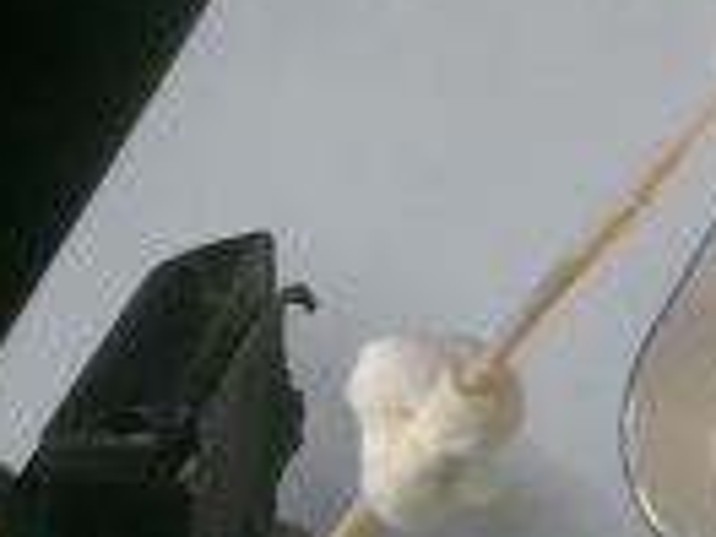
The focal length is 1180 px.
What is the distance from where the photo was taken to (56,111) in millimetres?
1035

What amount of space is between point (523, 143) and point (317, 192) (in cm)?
8.4

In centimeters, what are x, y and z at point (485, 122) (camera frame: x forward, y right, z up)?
(30.7, 3.4, 3.8)

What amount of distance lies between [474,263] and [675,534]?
0.361ft

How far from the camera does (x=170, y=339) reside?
0.09 m

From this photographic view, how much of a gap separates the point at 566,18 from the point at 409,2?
75 millimetres

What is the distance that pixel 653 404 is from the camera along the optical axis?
8.13 inches

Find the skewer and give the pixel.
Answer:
[604, 230]

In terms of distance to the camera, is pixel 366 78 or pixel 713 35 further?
pixel 366 78

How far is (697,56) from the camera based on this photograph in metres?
0.26

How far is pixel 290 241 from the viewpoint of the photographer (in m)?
0.35

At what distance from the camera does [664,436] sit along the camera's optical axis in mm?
205

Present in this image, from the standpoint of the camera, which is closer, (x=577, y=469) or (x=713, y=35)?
(x=577, y=469)

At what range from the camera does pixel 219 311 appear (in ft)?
0.29

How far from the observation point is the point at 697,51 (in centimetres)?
25.9

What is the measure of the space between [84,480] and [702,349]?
6.22 inches

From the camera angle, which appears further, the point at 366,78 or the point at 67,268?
the point at 67,268

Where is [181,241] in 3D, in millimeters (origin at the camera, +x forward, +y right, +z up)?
(407, -60, 9)
